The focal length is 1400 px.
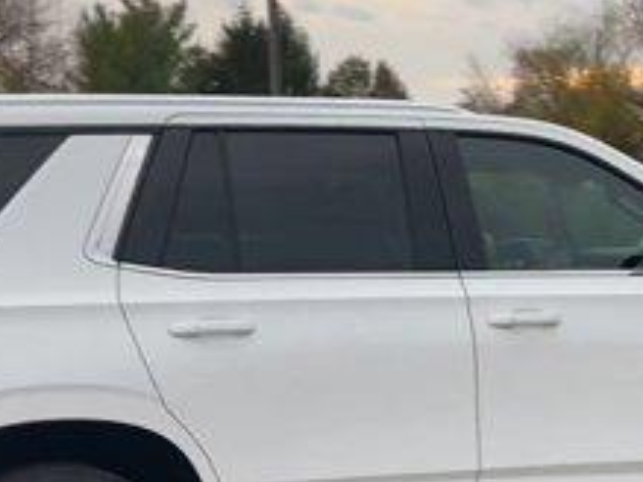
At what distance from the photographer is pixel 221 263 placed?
4417 mm

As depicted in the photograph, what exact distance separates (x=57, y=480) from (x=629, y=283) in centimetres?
204

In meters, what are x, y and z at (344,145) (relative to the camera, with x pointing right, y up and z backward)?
(0.08, 0.32, -4.74)

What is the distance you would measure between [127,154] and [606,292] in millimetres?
1673

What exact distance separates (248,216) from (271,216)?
0.08 m

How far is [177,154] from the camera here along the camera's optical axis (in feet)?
14.8

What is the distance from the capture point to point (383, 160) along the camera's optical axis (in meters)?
4.76

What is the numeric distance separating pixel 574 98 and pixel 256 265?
3550 centimetres

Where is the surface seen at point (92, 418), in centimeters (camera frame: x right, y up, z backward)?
(-68, -53, -418)

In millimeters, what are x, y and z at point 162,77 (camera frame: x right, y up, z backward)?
(-4766, 4882, -42679)

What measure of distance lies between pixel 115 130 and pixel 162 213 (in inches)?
11.9

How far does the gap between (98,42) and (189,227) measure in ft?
125

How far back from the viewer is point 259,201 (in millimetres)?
4548

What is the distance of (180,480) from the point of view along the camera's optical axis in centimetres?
445

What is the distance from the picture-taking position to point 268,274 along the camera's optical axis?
443 centimetres

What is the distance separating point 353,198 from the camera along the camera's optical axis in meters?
4.67

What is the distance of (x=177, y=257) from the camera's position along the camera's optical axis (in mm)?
4382

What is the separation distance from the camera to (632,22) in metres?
39.8
